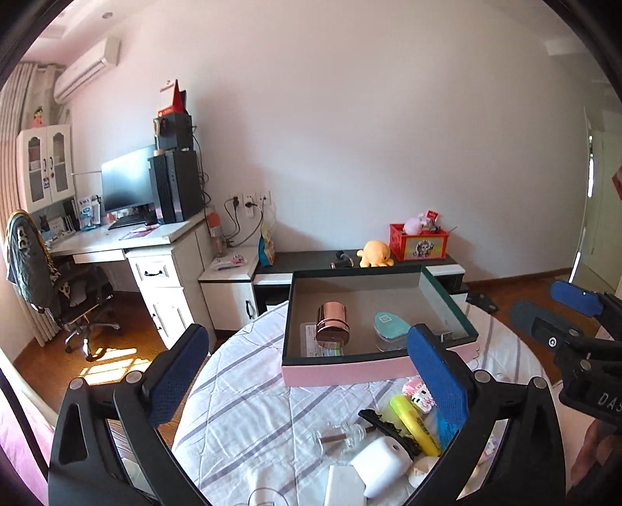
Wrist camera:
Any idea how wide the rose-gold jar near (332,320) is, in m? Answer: Approximately 0.042 meters.
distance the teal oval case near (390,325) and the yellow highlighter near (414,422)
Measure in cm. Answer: Approximately 15.6 centimeters.
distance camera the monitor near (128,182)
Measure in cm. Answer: Approximately 114.8 centimeters.
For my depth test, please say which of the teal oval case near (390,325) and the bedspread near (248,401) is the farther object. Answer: The teal oval case.
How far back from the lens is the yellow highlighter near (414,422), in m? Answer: Approximately 0.202 meters.
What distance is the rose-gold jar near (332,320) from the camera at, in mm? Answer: Approximately 302 millimeters.
